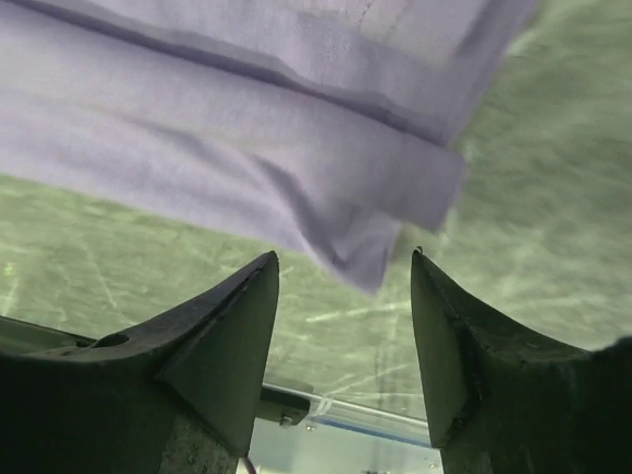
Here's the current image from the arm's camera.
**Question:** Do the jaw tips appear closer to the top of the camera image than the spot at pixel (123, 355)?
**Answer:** Yes.

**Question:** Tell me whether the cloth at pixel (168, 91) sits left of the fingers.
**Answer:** yes

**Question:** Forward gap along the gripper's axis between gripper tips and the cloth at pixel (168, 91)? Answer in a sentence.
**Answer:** The remaining forward travel before the fingers are even with the cloth at pixel (168, 91) is 0.027 m.

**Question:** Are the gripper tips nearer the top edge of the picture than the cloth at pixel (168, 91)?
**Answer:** No.

